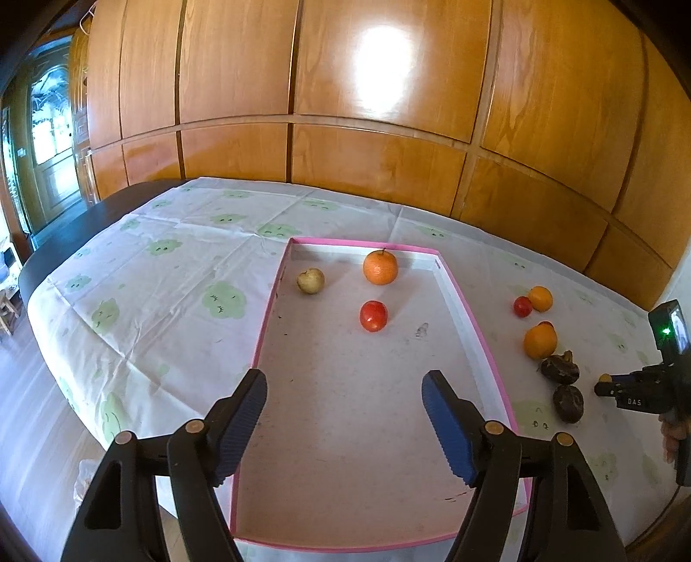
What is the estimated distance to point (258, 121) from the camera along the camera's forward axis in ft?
1.594

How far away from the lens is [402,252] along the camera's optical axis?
319mm

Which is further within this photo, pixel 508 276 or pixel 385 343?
pixel 508 276

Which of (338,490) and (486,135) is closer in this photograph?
(338,490)

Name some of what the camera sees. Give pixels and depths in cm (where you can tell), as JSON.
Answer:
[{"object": "floor", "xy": [30, 411]}, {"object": "wooden panelled wall", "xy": [367, 108], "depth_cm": 41.6}, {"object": "tomato", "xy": [372, 316], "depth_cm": 23.1}, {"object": "pink-rimmed tray", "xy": [476, 335], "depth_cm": 22.0}, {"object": "pale yellow fruit", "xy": [310, 280], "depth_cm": 25.9}]

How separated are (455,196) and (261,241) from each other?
15.40 inches

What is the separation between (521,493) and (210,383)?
26.1 centimetres

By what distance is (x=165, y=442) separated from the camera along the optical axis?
0.063 metres

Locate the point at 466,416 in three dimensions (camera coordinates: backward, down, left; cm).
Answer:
(-7.8, 3.9, -4.2)

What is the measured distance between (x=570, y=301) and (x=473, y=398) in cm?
33.4

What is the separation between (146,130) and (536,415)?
1113 millimetres

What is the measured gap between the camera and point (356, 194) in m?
0.542

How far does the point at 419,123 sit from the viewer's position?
0.407m

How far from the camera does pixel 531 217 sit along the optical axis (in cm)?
43.9

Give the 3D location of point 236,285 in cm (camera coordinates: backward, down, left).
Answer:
(-28.0, -1.9, 12.0)

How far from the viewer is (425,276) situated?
1.047ft

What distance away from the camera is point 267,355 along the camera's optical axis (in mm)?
212

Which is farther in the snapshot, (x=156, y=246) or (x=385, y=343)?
(x=156, y=246)
